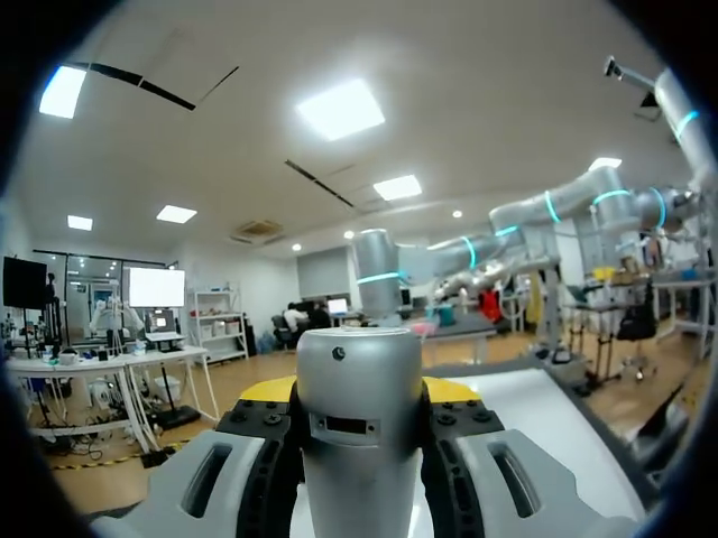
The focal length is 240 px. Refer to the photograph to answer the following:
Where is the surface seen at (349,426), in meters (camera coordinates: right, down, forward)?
(-0.005, 0.052, 0.071)

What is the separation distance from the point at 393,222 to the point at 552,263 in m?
3.332

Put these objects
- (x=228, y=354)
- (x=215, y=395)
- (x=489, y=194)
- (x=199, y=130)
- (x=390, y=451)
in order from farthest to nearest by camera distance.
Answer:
(x=228, y=354) → (x=489, y=194) → (x=215, y=395) → (x=199, y=130) → (x=390, y=451)

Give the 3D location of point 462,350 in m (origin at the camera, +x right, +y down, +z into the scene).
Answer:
(1.499, 1.118, 3.304)

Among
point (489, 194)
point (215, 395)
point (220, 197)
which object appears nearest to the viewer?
point (215, 395)

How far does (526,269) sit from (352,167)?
224.1cm

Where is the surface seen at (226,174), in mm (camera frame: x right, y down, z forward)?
(-1648, -1228, 2290)

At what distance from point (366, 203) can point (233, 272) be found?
129.02 inches

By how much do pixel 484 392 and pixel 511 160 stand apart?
3255mm

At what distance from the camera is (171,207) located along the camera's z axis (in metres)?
2.515

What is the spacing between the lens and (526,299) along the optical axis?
158.27 inches

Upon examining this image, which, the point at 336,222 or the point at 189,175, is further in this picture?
the point at 336,222

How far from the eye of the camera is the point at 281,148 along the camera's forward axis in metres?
2.108

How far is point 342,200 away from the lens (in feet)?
11.760

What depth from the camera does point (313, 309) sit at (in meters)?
5.346

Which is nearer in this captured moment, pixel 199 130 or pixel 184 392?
pixel 199 130

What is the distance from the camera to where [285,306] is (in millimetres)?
5683

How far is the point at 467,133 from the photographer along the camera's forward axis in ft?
6.838

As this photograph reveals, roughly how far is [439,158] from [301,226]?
2934 mm

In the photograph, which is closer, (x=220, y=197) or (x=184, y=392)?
(x=184, y=392)

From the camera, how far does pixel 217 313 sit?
4.138 metres

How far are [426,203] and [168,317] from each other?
13.410 ft

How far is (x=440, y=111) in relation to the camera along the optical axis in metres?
1.771
